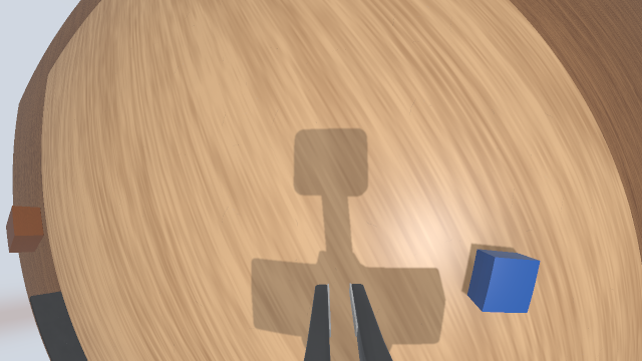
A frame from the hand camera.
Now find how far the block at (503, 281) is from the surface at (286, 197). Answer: Approx. 0.145 meters
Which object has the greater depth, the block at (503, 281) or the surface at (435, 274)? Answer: The surface at (435, 274)
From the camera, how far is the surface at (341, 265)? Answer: Approx. 0.167 meters
